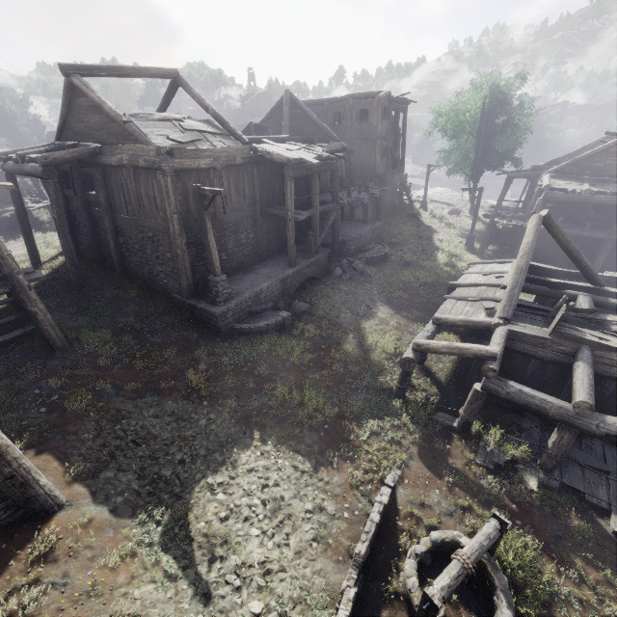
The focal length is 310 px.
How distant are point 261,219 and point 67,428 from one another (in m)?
12.6

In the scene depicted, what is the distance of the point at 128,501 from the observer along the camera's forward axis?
7281 millimetres

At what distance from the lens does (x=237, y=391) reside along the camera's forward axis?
429 inches

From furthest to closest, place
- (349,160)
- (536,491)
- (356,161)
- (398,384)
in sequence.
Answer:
1. (356,161)
2. (349,160)
3. (398,384)
4. (536,491)

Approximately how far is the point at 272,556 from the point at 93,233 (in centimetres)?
1694

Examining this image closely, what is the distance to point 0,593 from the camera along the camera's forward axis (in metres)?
4.89

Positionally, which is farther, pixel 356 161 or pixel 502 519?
pixel 356 161

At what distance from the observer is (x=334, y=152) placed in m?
16.6

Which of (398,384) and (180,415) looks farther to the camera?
(398,384)

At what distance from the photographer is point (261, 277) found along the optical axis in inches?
620

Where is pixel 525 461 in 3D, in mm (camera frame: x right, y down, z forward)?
(6452, 4535, 9156)

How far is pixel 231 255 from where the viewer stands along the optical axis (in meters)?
15.8

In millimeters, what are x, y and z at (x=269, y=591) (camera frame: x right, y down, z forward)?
(-817, 5919, 6453)

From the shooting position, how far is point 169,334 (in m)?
12.9

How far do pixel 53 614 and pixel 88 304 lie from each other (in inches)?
452

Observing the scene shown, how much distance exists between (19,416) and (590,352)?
1563cm

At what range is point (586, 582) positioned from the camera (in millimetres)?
6789

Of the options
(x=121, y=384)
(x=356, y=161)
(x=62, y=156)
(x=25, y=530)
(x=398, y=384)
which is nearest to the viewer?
(x=25, y=530)

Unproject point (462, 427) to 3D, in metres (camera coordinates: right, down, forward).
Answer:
(5.02, 3.89, 10.07)

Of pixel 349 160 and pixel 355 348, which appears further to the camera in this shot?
pixel 349 160

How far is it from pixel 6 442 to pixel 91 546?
2.59 metres

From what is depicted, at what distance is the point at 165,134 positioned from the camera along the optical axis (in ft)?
40.9

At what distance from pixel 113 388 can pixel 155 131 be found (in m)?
9.92
